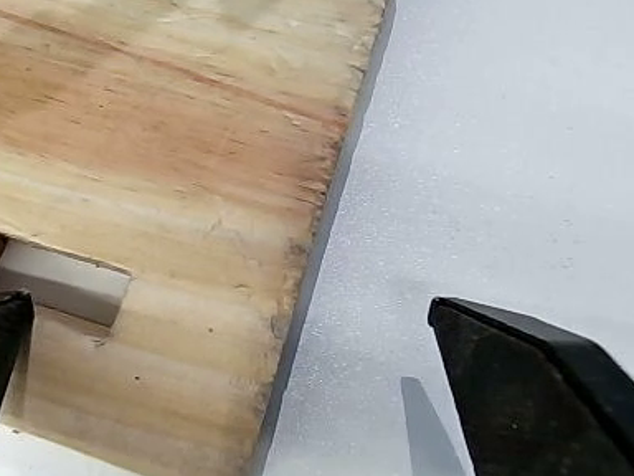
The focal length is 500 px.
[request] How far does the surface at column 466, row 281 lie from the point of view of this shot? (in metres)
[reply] About 0.133 m from the camera.
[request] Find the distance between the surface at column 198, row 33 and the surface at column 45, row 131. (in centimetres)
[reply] I'd say 4.3 cm.
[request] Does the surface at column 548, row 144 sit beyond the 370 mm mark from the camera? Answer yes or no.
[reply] no
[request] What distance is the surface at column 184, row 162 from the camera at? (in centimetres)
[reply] It's roughly 10.6 cm from the lens.
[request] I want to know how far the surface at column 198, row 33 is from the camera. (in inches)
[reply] About 4.8 in.
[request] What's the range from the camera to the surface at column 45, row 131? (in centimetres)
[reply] 10.5 cm, roughly.
